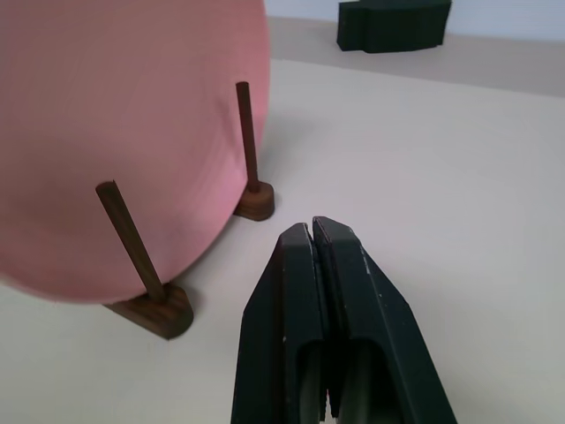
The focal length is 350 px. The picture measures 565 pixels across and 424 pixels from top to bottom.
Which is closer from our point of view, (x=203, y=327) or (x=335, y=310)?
(x=335, y=310)

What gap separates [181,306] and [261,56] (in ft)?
0.551

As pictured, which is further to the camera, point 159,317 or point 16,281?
point 159,317

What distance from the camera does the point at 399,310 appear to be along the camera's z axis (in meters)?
0.064

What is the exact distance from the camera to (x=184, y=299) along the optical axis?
0.618 ft

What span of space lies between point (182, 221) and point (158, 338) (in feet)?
0.225

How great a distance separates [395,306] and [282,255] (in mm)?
24

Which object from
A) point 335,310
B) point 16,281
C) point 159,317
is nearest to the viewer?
point 335,310

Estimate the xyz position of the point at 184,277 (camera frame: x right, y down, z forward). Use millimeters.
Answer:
(-60, 42, 221)

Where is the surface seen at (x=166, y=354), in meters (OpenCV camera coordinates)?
(-0.060, 0.077, 0.187)

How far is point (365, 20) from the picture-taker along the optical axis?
19.16 inches

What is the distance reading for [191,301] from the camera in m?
0.208

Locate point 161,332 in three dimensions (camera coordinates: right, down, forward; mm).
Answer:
(-63, 65, 188)

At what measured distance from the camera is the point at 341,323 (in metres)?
0.060

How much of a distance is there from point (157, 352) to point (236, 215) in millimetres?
109

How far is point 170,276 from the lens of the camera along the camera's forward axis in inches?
7.53

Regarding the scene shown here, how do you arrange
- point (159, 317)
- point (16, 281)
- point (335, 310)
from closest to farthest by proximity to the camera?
point (335, 310) → point (16, 281) → point (159, 317)

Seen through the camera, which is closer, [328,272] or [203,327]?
[328,272]

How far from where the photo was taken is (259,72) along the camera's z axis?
23.8 cm

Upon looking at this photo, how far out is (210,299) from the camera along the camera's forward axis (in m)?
0.209

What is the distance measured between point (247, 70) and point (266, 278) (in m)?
0.196

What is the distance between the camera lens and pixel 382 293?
66 mm

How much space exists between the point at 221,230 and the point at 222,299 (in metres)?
0.060
